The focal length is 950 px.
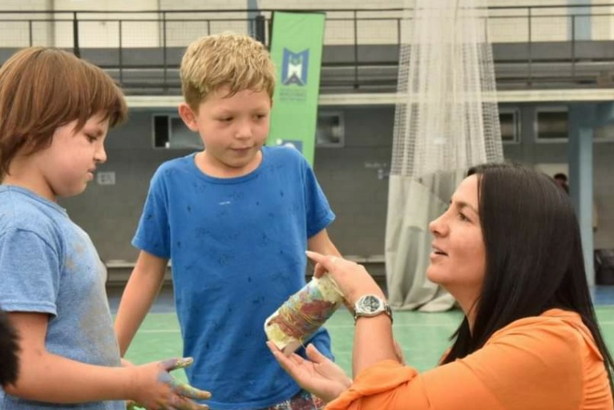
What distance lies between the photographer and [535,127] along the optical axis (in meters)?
16.6

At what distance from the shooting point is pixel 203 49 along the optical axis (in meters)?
2.40

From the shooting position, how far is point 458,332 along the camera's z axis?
2178mm

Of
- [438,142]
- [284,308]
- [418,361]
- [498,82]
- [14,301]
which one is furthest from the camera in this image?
[498,82]

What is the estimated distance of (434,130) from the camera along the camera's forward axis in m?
10.9

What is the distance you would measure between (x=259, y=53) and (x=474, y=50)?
28.9ft

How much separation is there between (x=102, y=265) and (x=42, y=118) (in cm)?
36

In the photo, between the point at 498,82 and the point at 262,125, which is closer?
the point at 262,125

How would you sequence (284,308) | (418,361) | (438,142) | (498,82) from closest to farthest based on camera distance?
1. (284,308)
2. (418,361)
3. (438,142)
4. (498,82)

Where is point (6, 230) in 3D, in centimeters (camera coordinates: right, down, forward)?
(-57, 5, 178)

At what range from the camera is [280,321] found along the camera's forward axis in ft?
6.83

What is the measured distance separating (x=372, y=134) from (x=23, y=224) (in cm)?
1468

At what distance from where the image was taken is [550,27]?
1632 cm

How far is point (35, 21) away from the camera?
15.3 meters

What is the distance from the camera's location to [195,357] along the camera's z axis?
2.49 metres

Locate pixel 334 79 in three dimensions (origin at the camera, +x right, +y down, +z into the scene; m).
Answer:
(0.42, -1.92, 14.62)

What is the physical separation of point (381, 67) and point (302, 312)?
13465 mm

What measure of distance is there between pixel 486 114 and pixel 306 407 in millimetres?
8990

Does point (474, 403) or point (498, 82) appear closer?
point (474, 403)

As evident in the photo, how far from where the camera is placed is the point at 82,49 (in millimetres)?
15477

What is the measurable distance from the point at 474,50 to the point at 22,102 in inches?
374

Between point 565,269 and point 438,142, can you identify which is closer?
point 565,269

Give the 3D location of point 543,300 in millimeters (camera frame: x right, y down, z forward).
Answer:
(476, 193, 1927)
